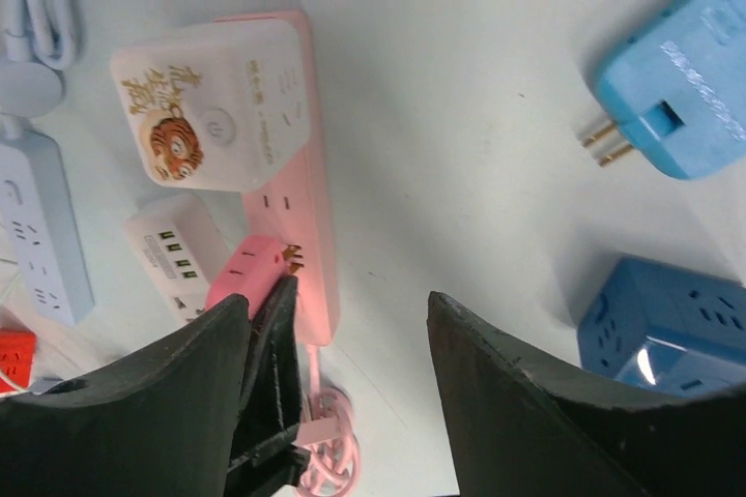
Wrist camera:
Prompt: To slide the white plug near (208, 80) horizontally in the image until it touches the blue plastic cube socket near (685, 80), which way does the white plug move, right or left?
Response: Right

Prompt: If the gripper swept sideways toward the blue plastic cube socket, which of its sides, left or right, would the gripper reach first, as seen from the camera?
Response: Left

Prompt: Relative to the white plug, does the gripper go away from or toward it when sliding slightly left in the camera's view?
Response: Toward

